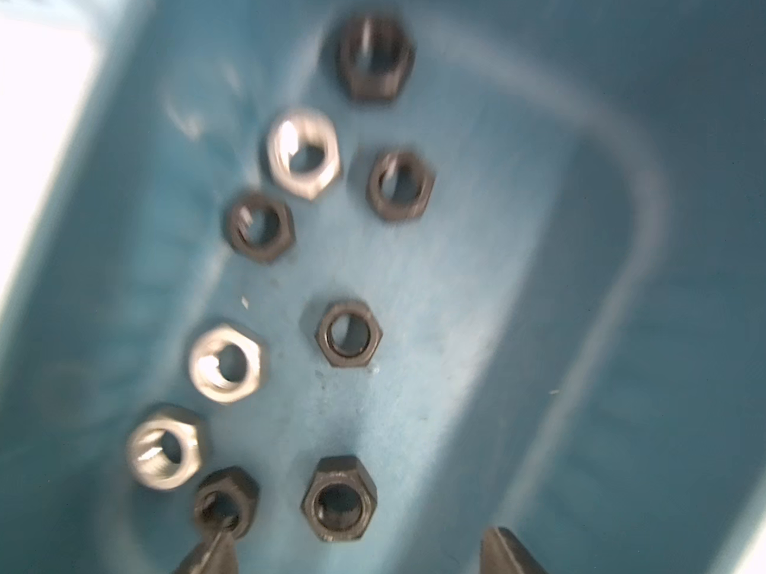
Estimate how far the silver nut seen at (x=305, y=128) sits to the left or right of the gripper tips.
Left: 12 mm
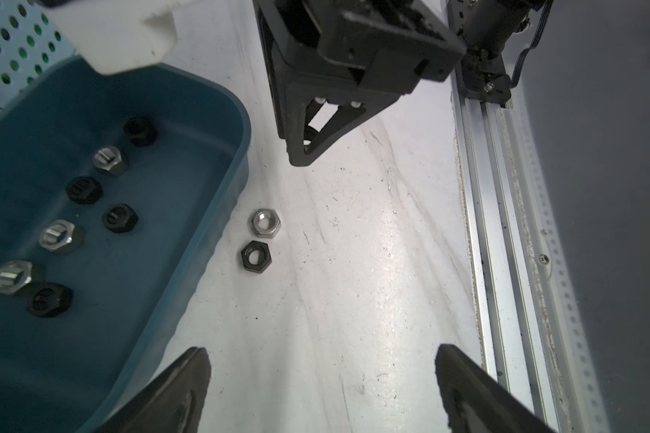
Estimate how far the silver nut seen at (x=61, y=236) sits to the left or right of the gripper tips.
Left: 196 mm
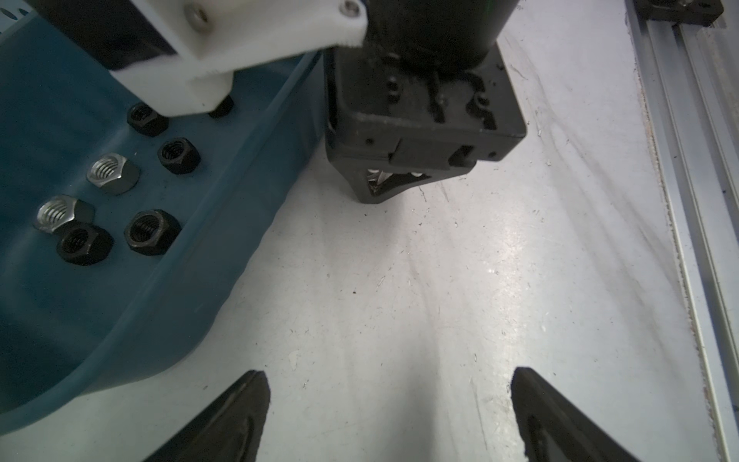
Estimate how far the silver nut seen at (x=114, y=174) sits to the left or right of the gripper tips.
Left: 168 mm
